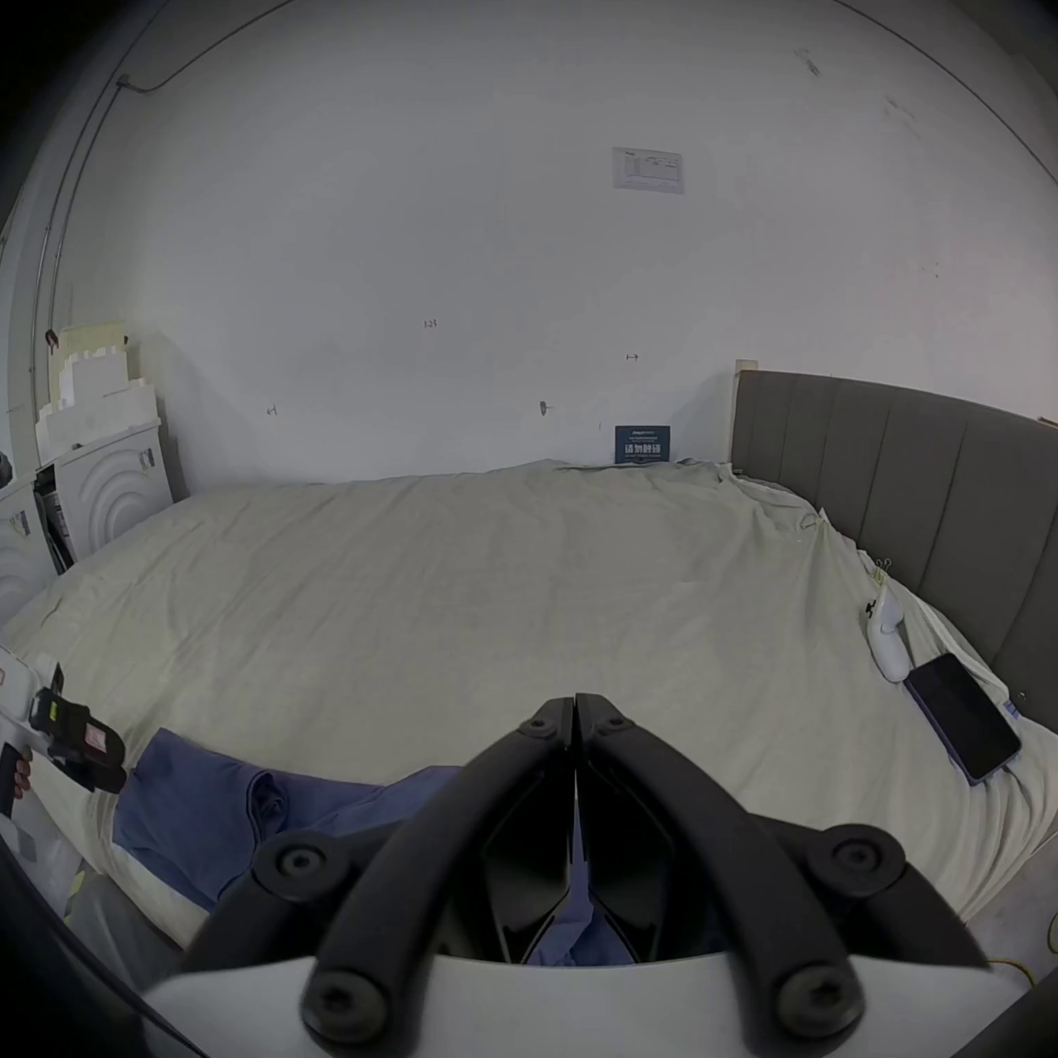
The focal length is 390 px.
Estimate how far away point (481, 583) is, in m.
0.54
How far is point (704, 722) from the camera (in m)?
0.32
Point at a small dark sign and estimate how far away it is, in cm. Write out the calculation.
Pixel: (634, 442)
Endpoints: (615, 444), (669, 444)
Size in pixels = 669 − 615 = 54 px
Actual size ≈ 17.7 cm
Distance from the camera = focal length × actual size ÷ size in pixels = 390 × 17.7 ÷ 54 = 127.8 cm
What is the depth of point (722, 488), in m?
0.83
